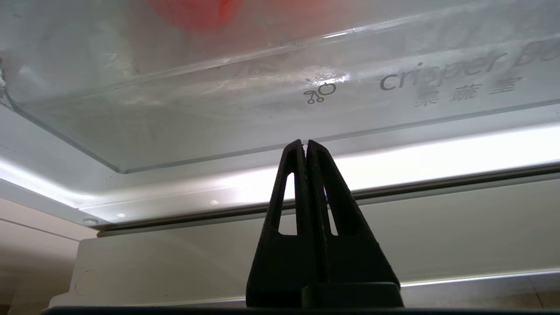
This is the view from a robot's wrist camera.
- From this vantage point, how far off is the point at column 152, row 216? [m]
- The distance from the camera to the point at column 152, row 216 is 0.239 metres.
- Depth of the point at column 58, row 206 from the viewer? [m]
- The point at column 58, row 206 lies at roughly 0.214 metres from the camera.
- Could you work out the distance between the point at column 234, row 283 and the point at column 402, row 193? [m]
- Going straight from the point at column 234, row 283 to the point at column 402, row 193 covers 0.143 metres.
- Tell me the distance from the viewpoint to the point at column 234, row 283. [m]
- The distance between the lens and the point at column 234, row 283 is 0.208 metres.
